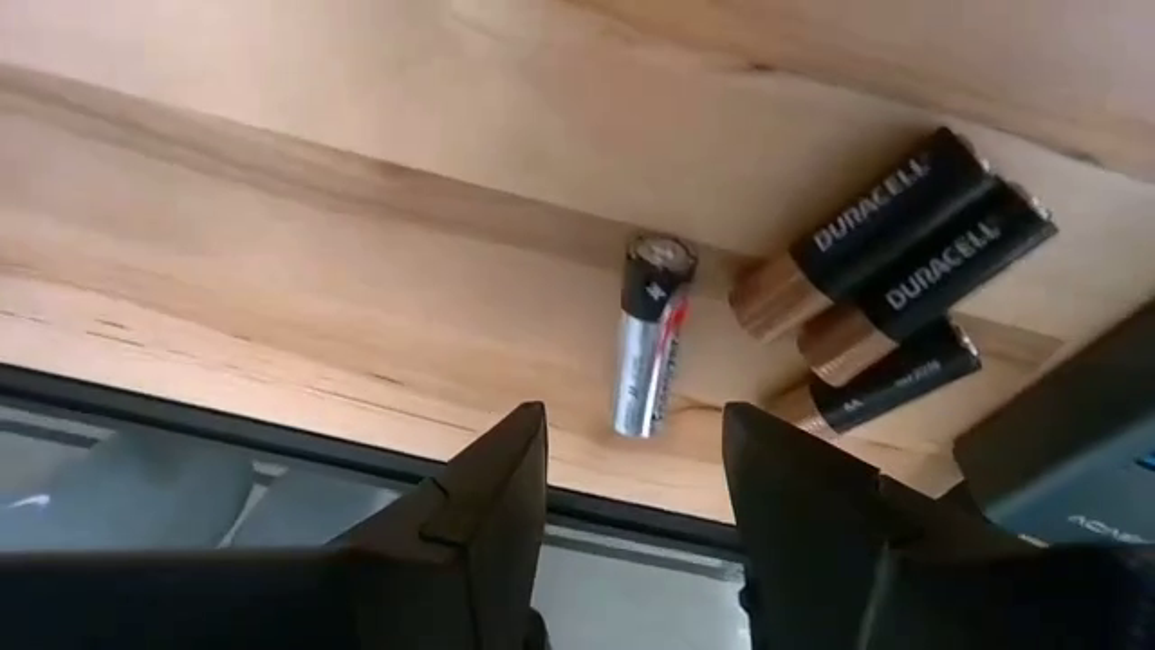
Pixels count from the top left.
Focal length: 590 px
The estimated width of the silvery Energizer battery at x=659, y=259 is 12 mm.
The distance from the camera to the dark battery at x=932, y=360 comes out to 120 mm.
The z-distance from the camera to the silvery Energizer battery at x=659, y=259 is 117 mm.
